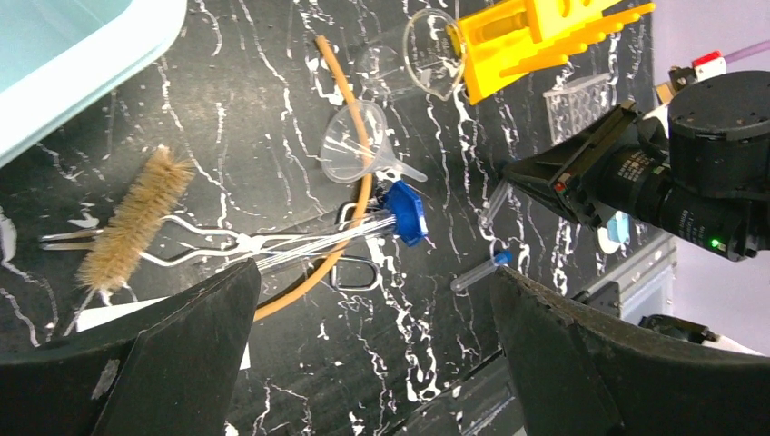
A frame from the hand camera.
Prompt: does the gripper need to shift left to line up with the teal bin at 65,58
Response: yes

Prompt: What depth does the camera see the teal bin at 65,58 at? Roughly is fine.
Response: approx. 110 mm

